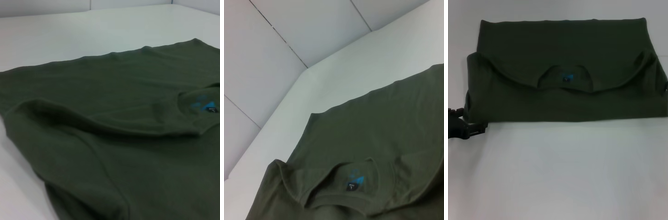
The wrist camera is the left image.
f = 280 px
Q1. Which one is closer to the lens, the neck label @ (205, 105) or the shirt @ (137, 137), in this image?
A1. shirt

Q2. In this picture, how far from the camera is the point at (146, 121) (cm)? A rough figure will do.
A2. 37

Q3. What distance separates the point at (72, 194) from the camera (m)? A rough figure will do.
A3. 0.24

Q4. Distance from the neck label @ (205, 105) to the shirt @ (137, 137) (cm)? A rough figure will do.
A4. 14

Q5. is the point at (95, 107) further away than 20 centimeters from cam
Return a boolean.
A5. true

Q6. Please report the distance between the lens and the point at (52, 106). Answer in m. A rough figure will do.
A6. 0.32

